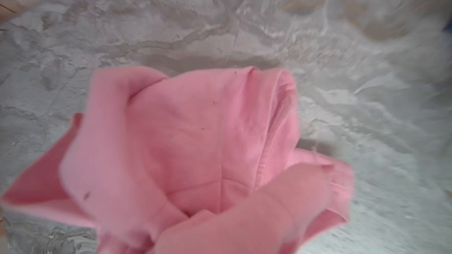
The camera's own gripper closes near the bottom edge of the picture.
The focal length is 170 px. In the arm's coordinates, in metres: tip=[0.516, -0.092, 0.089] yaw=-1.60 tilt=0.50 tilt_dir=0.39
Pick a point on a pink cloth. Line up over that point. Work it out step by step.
Pink cloth: at (226, 238)
Going straight down, the gripper lands at: (234, 204)
Gap right in the image ≈ 0.009 m (measured in the arm's xy plane; from this camera angle, the point appears left of the landing spot)
Gap up in the image ≈ 0.018 m (measured in the arm's xy plane; from this camera angle, the point appears below the landing spot)
Image right, in the arm's axes = (cos(yaw), sin(yaw)) = (cos(-1.60), sin(-1.60)) = (-0.029, -1.000)
Image up, in the arm's axes = (-sin(yaw), cos(yaw)) = (1.000, -0.029)
Move = gap right · image right + gap up · image up = 0.009 · (-0.029, -1.000) + 0.018 · (1.000, -0.029) = (0.018, -0.010) m
Goal = tip + move = (0.516, -0.092) + (0.018, -0.010) = (0.534, -0.102) m
Length of the move = √(0.018² + (-0.010)²) = 0.021 m
Lined up already (within 0.02 m)? 0.021 ≥ 0.02, so no
